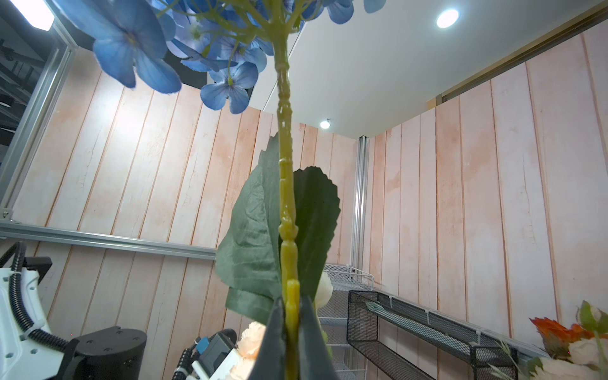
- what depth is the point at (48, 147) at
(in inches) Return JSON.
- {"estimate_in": 22.4}
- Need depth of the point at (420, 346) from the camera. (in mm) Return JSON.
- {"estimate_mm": 560}
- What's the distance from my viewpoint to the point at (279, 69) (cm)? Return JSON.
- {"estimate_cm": 9.2}
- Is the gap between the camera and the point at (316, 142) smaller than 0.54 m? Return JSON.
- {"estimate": false}
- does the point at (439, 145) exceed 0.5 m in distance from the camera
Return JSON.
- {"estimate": true}
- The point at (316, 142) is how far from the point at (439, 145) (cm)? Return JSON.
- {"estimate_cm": 41.8}
